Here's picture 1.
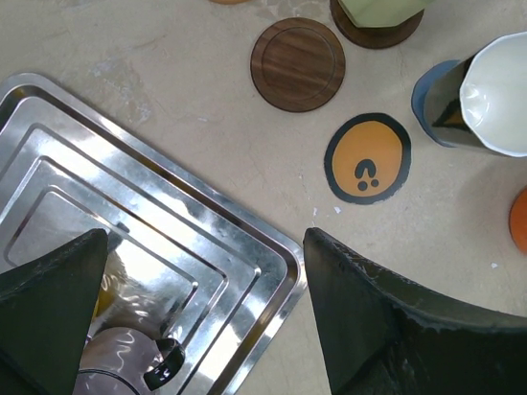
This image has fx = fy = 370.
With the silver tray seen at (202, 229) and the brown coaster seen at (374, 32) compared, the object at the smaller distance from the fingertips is the silver tray.
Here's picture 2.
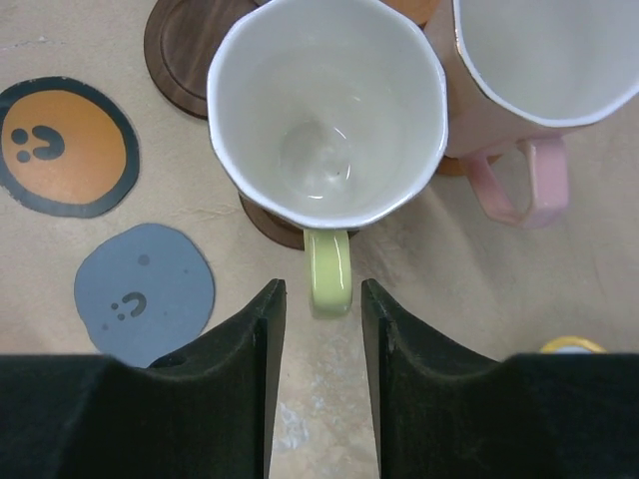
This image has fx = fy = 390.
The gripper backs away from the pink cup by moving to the left.
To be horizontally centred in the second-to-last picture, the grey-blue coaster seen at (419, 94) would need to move left.
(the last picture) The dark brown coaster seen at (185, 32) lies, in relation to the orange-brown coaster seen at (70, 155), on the right side of it in the image.
